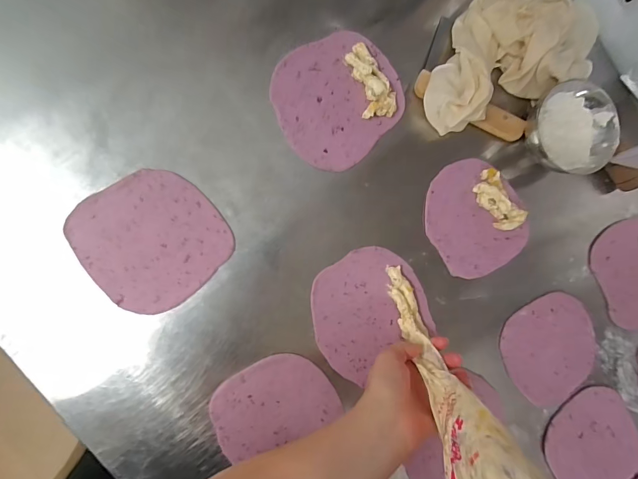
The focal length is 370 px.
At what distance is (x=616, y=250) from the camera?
0.49 m

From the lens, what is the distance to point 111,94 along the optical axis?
0.39 meters

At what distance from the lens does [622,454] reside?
1.629ft

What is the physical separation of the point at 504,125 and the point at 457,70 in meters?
0.10

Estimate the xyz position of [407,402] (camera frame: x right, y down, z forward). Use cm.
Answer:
(8.3, 15.3, 34.3)

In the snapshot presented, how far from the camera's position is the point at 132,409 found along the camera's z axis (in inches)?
15.75

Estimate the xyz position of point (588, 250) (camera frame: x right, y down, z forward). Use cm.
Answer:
(36.5, 1.4, 49.5)

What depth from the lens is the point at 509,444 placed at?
9.52 inches

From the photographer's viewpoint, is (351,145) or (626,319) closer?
(351,145)

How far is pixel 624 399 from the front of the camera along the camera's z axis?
0.50 meters

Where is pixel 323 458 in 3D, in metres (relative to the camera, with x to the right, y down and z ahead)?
(0.003, 0.179, 0.299)

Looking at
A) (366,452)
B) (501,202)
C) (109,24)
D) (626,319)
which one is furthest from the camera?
(626,319)

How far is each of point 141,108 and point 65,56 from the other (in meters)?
0.09

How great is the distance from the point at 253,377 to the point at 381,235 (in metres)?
0.22

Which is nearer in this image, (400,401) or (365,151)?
(400,401)

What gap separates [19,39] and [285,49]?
27.1 cm

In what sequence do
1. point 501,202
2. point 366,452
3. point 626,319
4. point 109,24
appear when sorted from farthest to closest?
point 626,319
point 501,202
point 109,24
point 366,452

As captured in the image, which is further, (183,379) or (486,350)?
(486,350)

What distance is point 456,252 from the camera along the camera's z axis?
45.6 cm

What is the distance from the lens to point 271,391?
0.41 meters

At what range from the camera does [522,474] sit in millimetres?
226

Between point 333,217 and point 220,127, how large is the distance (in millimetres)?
162

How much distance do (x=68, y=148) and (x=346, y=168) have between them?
29.9 cm
